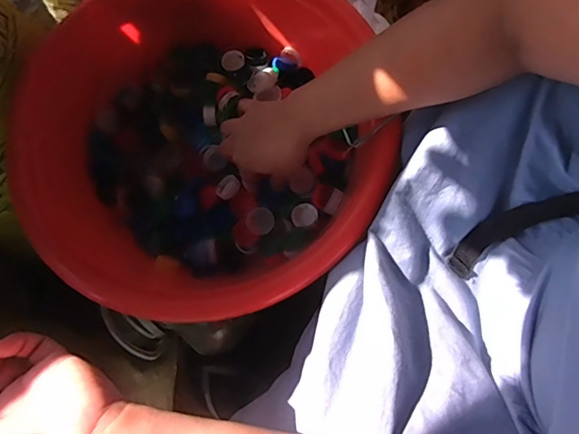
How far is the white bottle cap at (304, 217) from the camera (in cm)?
53.2
